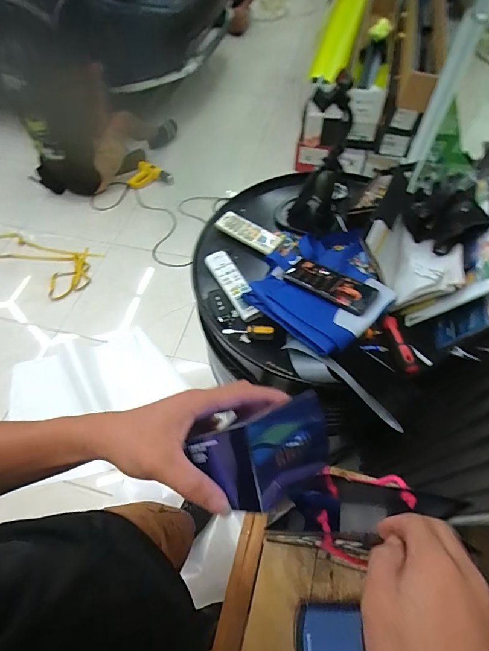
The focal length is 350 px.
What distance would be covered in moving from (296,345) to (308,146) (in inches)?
72.57

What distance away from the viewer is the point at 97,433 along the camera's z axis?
302mm

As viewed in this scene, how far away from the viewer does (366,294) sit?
639mm

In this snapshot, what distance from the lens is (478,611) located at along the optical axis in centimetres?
20.9

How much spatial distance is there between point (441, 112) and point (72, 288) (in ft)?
6.481

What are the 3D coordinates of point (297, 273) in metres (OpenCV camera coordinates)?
(0.100, -0.099, 0.661)

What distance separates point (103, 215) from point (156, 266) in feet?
1.898

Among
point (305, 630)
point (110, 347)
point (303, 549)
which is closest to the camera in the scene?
point (305, 630)

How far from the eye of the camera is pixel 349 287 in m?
0.640

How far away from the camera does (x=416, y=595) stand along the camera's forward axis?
0.709 ft

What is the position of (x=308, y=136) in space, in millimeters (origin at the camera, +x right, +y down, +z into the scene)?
(363, -1075, 2001)

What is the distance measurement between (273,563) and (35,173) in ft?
8.820

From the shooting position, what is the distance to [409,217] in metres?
0.665

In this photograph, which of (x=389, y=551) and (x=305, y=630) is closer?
(x=389, y=551)

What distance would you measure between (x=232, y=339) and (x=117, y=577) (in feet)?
1.301

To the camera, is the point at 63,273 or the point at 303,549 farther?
the point at 63,273

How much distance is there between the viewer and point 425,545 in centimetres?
24.0

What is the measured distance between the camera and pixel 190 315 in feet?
5.564

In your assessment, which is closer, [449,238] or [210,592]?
[449,238]

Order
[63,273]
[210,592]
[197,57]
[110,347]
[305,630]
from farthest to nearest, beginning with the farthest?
[197,57]
[63,273]
[110,347]
[210,592]
[305,630]

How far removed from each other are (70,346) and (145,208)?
1.045 metres

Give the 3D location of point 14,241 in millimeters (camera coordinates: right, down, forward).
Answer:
(-1472, -537, 2255)

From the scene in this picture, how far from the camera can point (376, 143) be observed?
202.9 centimetres
